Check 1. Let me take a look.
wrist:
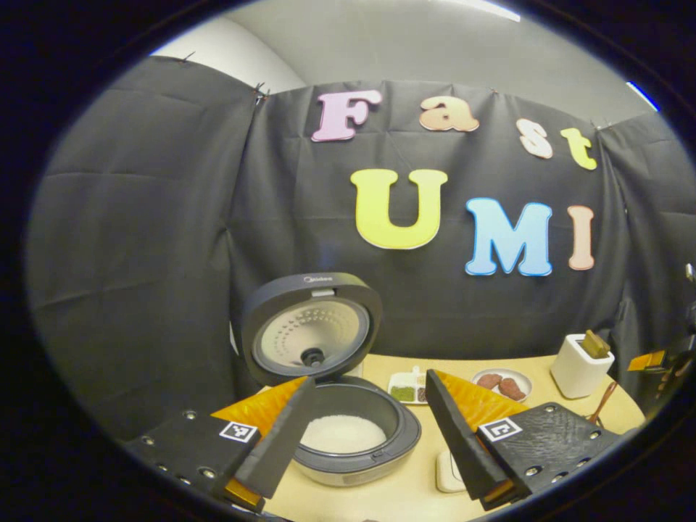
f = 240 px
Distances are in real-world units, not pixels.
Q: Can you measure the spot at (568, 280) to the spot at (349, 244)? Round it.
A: 99 centimetres.
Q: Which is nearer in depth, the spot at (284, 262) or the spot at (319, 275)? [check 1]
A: The spot at (319, 275).
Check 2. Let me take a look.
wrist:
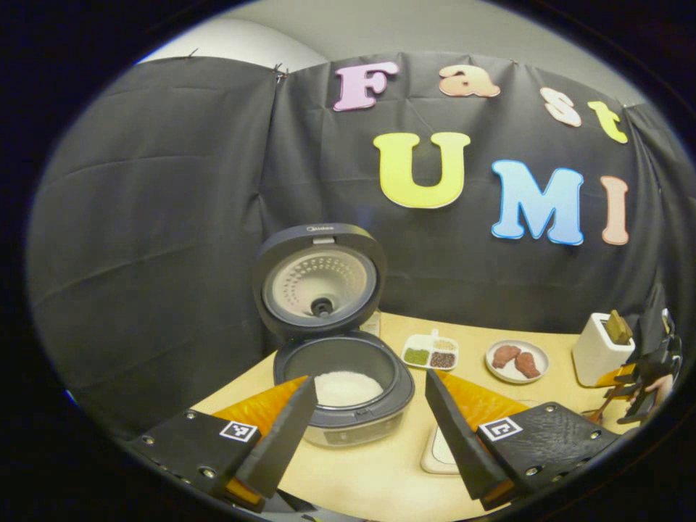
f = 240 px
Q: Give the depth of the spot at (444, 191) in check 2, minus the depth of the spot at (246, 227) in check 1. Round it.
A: -22 centimetres.
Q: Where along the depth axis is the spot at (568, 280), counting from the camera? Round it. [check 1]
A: 67 centimetres.
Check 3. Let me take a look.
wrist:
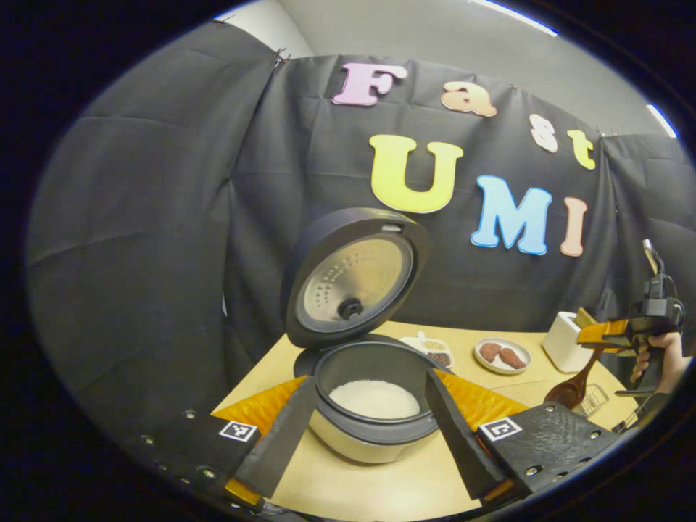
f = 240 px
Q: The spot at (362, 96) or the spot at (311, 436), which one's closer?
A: The spot at (311, 436).
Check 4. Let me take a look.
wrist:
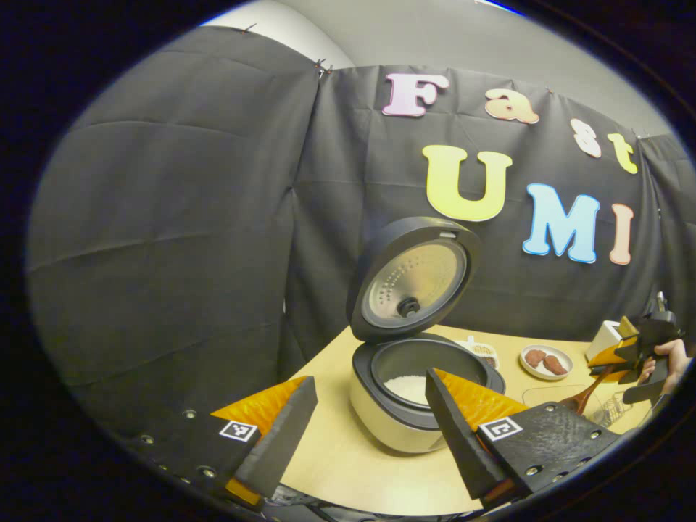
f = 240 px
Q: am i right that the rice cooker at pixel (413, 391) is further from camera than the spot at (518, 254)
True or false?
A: False.
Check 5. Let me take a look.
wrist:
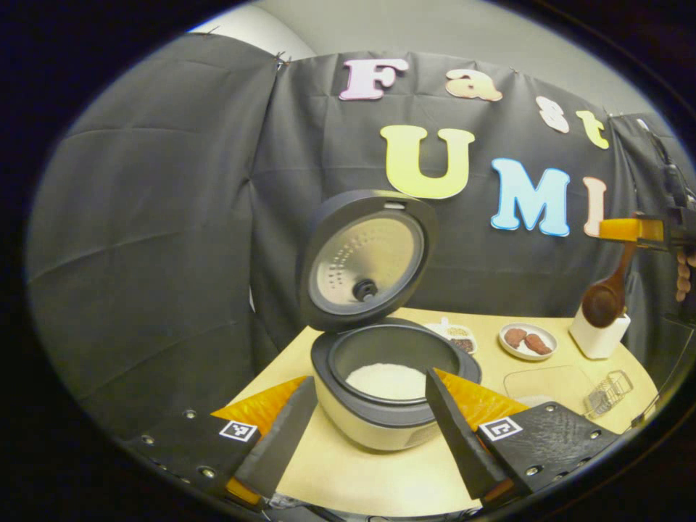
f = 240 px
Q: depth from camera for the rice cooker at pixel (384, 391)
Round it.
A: 35 centimetres.
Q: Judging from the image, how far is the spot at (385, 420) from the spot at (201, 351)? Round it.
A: 79 centimetres.
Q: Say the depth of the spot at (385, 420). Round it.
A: 22 centimetres.
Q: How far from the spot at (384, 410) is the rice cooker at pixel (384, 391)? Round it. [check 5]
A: 13 centimetres.
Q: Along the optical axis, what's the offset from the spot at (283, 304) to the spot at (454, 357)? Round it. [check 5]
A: -70 centimetres.
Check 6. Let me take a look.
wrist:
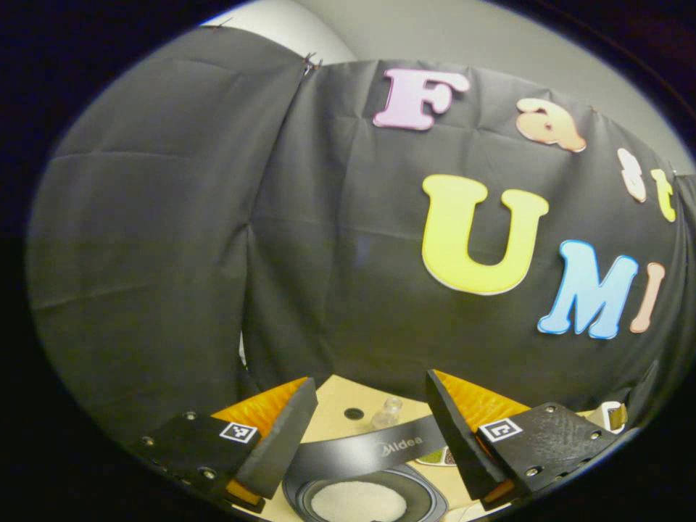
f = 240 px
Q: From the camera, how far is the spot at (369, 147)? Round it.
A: 64 centimetres.
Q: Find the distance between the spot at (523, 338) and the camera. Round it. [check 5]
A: 57 centimetres.
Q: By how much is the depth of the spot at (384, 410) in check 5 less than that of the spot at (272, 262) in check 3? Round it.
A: 68 centimetres.
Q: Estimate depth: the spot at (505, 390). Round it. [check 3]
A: 44 centimetres.
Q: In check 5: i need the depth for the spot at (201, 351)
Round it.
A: 69 centimetres.
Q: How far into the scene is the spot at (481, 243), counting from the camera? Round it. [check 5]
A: 79 centimetres.
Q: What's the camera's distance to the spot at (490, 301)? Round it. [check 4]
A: 79 centimetres.
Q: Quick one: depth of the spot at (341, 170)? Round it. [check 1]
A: 87 centimetres.
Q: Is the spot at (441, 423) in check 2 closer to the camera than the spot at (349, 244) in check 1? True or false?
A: True.
